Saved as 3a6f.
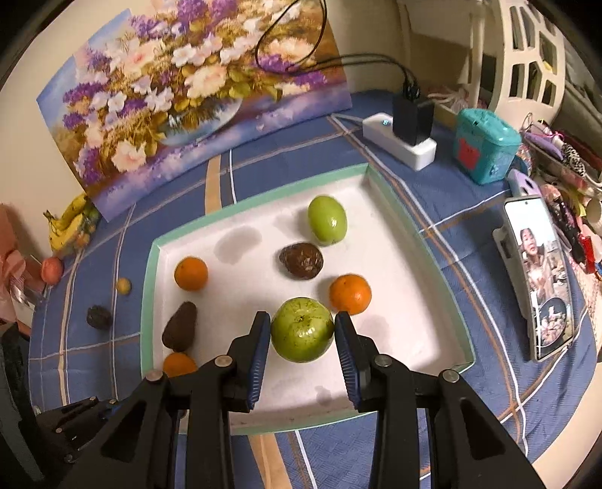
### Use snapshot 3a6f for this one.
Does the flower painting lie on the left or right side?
left

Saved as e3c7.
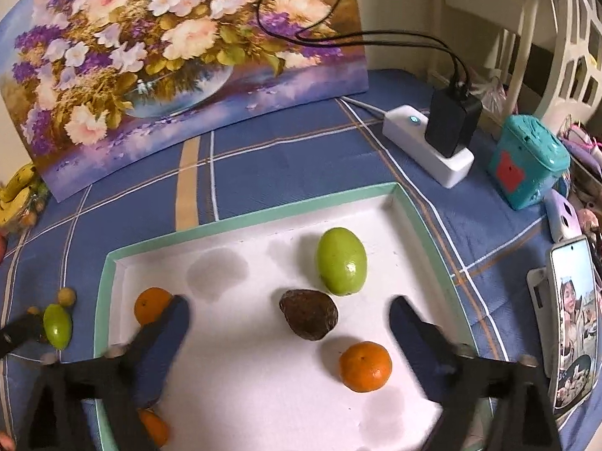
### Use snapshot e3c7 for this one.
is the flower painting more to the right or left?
left

